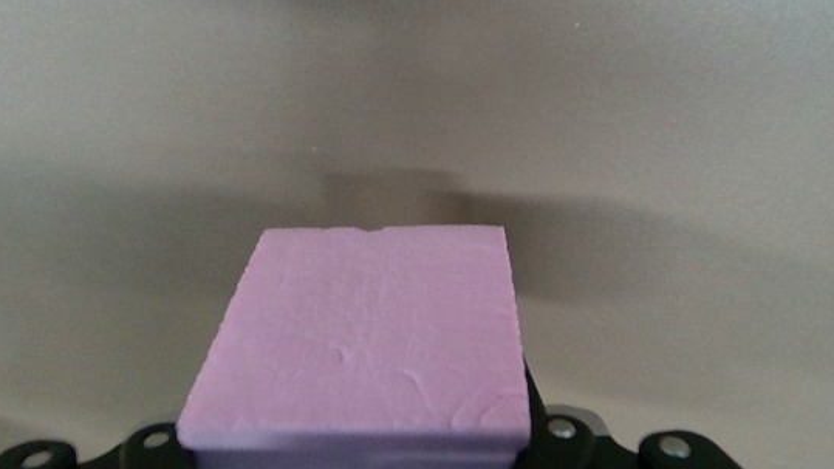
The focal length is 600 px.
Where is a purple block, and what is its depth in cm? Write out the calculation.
Location: (359, 390)
Edges: (200, 372), (523, 372)
Span in pixels = 523 - 200 = 323 px
True span ≈ 6.3 cm
Distance from the camera = focal length * true span / span in pixels = 600 * 6.3 / 323 = 11.7 cm
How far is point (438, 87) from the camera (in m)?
0.18
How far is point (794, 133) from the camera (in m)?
0.17
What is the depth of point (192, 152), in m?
0.21
